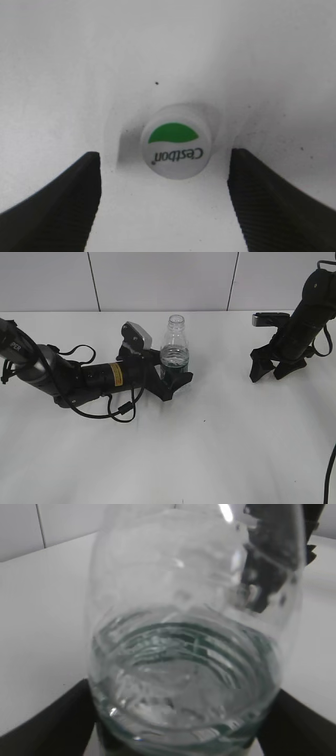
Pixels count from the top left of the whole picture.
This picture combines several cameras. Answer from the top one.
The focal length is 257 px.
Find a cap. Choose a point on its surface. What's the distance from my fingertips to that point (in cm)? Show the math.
Where the fingertips would meet: pixel (166, 170), depth ≈ 12.1 cm
Cap: pixel (176, 141), depth ≈ 11.0 cm
Forward = object depth - fingertip depth = 11.0 - 12.1 = -1.1 cm
Right of the fingertips ≈ 0.5 cm
Down from the fingertips ≈ -1.5 cm
Total distance = √(forward² + right² + down²) = √((-1.1)² + 0.5² + (-1.5)²) = 1.9 cm
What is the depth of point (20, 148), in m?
0.135
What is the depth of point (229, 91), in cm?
10.7
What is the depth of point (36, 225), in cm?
6.6
